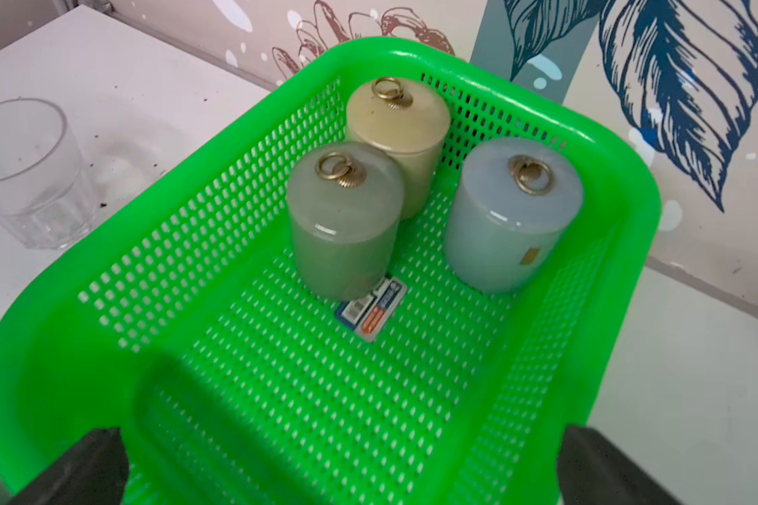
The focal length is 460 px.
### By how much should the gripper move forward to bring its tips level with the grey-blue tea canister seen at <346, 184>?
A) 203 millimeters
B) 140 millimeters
A)

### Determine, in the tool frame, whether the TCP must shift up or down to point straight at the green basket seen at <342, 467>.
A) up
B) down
B)

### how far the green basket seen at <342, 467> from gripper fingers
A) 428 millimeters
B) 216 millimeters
B)

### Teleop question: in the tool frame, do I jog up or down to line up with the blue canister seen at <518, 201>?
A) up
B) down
B)

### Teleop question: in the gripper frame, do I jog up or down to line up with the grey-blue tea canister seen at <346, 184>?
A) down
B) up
A)

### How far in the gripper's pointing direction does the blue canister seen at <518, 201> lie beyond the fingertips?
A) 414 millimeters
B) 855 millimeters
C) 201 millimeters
C)

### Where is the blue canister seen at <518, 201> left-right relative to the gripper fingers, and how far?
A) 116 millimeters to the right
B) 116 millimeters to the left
A)

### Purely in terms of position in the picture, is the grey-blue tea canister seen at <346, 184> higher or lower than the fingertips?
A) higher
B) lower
A)

